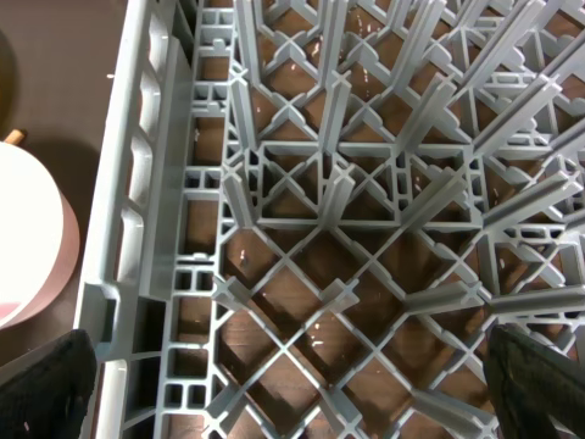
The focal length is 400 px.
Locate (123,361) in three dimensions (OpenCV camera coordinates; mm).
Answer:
(-80, 67, 184)

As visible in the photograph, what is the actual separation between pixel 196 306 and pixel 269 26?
0.718ft

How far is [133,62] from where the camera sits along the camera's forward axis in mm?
194

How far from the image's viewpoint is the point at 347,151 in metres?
0.28

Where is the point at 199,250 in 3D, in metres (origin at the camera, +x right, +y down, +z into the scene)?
(-0.062, 0.021, 0.263)

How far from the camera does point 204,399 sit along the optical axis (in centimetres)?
23.0

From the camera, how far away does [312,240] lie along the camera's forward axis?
0.27m

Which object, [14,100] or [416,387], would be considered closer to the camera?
[416,387]

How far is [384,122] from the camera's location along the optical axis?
11.33 inches

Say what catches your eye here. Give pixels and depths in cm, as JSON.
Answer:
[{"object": "grey rack", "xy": [297, 244], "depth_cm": 25.2}]

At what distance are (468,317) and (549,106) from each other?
6.34 inches

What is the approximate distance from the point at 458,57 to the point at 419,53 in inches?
2.27

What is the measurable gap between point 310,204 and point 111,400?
0.16 meters

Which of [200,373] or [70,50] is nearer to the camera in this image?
[200,373]

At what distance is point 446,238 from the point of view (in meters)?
0.26

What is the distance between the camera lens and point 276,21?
0.31 m

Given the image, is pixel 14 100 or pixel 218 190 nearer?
pixel 218 190

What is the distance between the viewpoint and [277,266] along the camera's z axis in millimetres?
251
